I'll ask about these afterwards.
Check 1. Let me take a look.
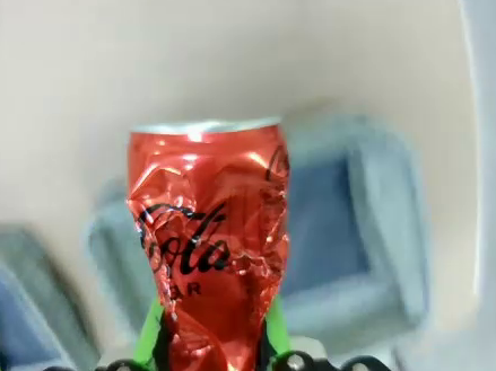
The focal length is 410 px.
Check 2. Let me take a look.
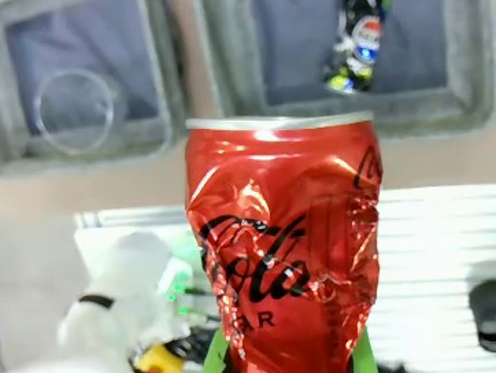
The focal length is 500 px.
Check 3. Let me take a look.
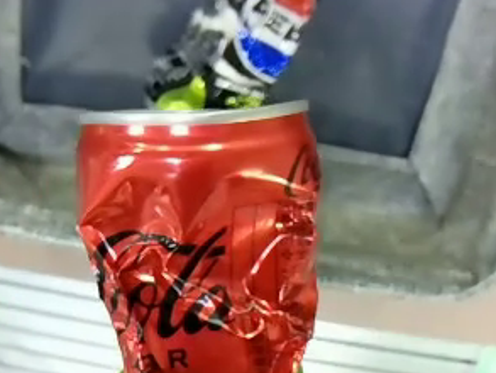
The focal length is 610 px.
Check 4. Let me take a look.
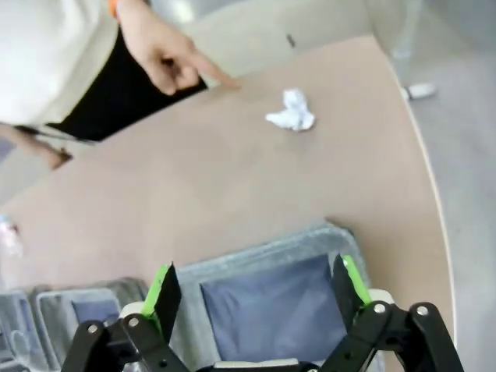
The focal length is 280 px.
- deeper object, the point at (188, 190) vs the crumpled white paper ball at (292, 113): the point at (188, 190)
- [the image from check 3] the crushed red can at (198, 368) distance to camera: 11.8 centimeters
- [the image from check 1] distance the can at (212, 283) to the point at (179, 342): 2.3 centimeters
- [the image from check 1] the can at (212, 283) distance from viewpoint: 11.7 centimeters
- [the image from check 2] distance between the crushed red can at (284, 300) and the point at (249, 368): 2.1 centimeters
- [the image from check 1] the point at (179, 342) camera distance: 12.1 centimeters
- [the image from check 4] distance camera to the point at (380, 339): 8.3 centimeters
